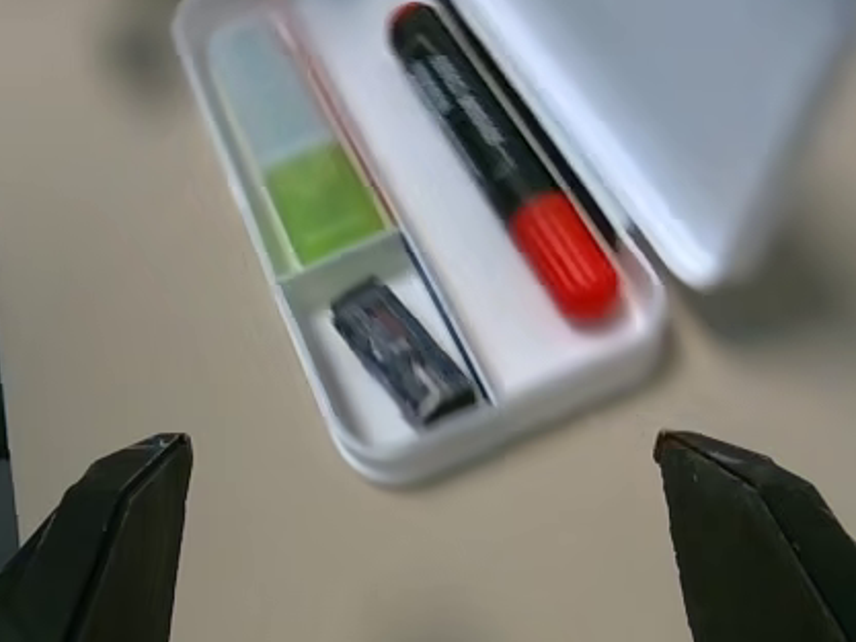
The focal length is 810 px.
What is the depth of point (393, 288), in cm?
22.0
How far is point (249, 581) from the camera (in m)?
0.192
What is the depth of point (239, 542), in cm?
19.7
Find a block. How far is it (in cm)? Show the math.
Location: (407, 351)
Edges: (374, 376), (428, 335)
Apparent size = √((428 − 374)² + (376 − 335)²) = 68 px
Real size ≈ 1.7 cm
Distance from the camera = focal length × real size / apparent size = 810 × 1.7 / 68 = 20.2 cm
